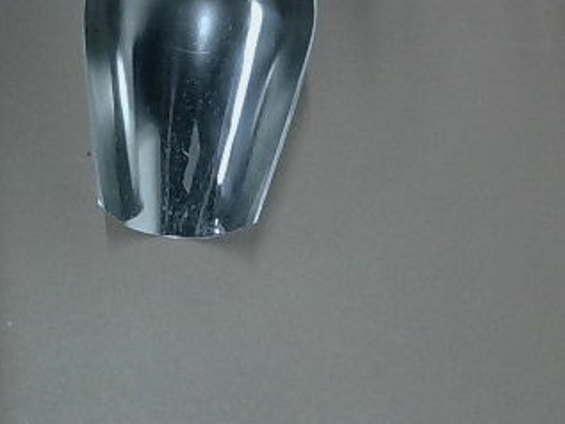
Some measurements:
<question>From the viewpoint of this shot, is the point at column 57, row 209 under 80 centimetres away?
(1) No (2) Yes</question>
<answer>(2) Yes</answer>
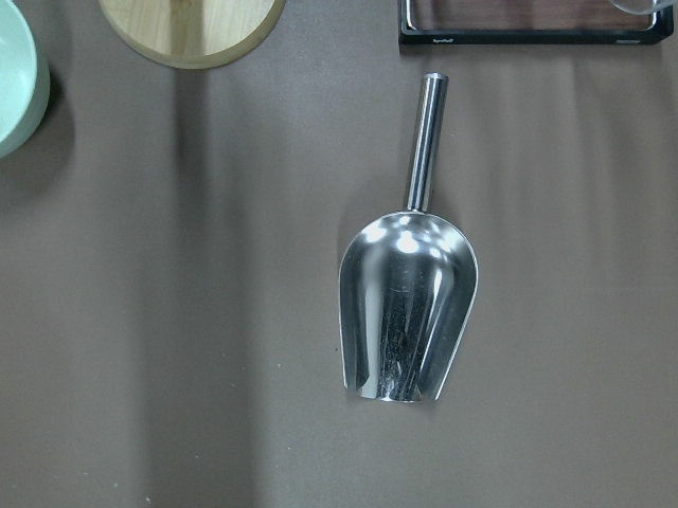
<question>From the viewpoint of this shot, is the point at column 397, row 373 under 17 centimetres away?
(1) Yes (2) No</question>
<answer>(2) No</answer>
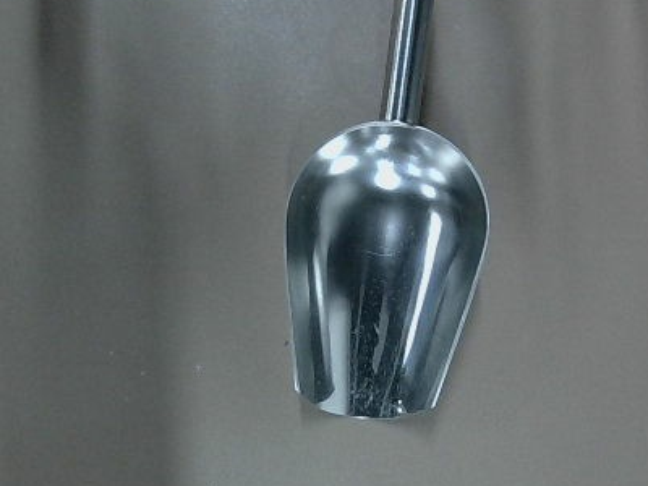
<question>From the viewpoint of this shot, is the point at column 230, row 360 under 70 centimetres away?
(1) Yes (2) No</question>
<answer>(1) Yes</answer>
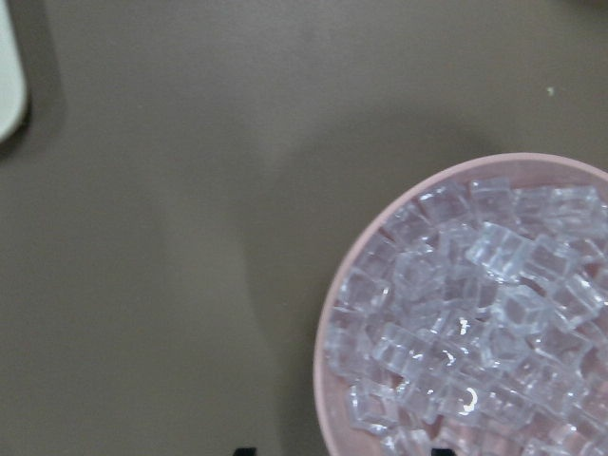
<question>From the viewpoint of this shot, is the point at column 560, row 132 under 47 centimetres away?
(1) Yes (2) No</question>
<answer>(1) Yes</answer>
